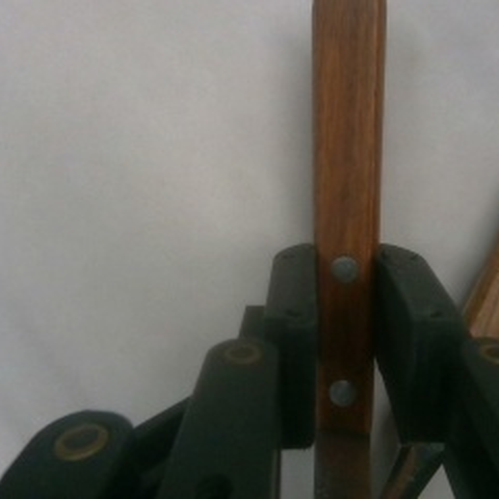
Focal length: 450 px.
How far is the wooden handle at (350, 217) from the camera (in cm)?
8.6
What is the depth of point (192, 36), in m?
0.12
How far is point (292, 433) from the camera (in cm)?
7.3
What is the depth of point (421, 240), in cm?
12.0
